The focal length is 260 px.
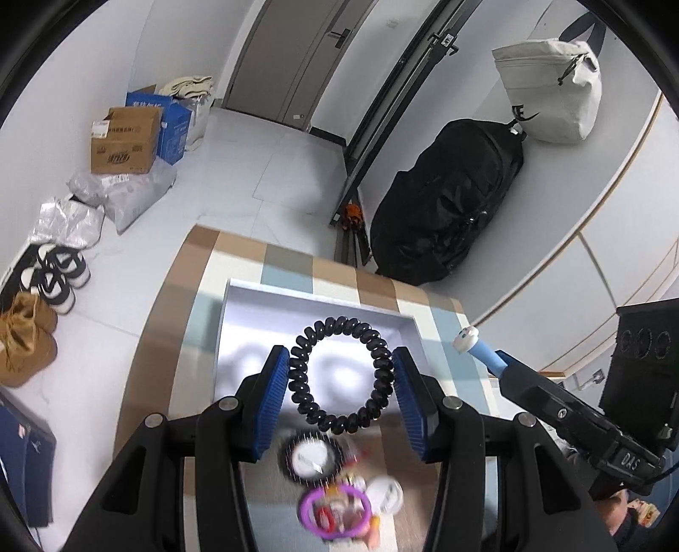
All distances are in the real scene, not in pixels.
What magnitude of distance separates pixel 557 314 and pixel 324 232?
3.183 ft

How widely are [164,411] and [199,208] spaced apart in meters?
0.96

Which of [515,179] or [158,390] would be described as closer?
[158,390]

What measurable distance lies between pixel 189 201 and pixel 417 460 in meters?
1.11

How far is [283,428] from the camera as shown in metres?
0.19

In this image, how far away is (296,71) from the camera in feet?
5.33

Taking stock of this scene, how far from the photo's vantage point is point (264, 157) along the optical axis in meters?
1.41

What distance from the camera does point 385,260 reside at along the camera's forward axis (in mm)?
625

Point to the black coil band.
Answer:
(340, 376)

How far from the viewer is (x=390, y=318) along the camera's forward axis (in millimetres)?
249

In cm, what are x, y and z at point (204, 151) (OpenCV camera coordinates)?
(-75.5, -77.5, 118.1)

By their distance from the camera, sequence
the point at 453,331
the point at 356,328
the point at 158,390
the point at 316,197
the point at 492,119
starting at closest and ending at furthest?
the point at 356,328, the point at 158,390, the point at 453,331, the point at 492,119, the point at 316,197

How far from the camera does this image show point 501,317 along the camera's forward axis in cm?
51.3

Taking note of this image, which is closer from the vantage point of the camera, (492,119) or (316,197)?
(492,119)

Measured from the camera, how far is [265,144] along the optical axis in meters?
1.55

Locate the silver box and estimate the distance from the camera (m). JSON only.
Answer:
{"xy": [238, 340], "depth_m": 0.221}

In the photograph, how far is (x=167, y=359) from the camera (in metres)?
0.18

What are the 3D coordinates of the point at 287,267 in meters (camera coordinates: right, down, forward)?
(-0.062, -0.027, 0.313)

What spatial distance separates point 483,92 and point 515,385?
0.92 metres
